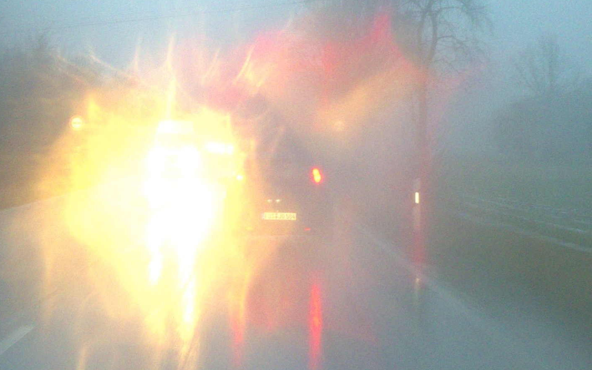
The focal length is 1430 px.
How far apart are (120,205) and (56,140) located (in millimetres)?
3656

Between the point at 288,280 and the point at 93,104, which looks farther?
the point at 93,104

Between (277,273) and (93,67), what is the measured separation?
38119mm

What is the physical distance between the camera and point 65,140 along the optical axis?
57.1 m

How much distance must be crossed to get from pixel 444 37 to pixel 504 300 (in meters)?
29.6

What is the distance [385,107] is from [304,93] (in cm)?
331

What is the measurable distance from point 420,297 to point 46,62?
115 feet

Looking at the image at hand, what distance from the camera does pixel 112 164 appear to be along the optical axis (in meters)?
57.4

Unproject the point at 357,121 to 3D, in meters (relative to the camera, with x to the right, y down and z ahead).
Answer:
(2.46, -2.53, 57.29)

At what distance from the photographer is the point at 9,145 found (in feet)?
186

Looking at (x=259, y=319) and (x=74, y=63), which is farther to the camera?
(x=74, y=63)

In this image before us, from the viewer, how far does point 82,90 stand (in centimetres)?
5716

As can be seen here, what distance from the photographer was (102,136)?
188 feet

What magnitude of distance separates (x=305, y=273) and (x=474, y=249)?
8.68ft

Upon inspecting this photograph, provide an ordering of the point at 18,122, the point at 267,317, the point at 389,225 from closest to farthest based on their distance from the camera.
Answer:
the point at 267,317 < the point at 389,225 < the point at 18,122

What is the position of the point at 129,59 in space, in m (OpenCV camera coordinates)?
(-6.70, -5.00, 57.33)

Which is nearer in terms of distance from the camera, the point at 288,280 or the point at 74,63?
the point at 288,280

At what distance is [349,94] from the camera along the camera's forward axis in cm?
5728

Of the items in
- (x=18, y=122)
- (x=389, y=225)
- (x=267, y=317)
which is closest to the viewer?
(x=267, y=317)

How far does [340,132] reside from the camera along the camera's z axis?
57.4 metres

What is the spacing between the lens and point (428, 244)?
24.6 m

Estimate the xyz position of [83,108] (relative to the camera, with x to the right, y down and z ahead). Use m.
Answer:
(-8.52, -3.04, 57.19)

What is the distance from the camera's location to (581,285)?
44.7 ft
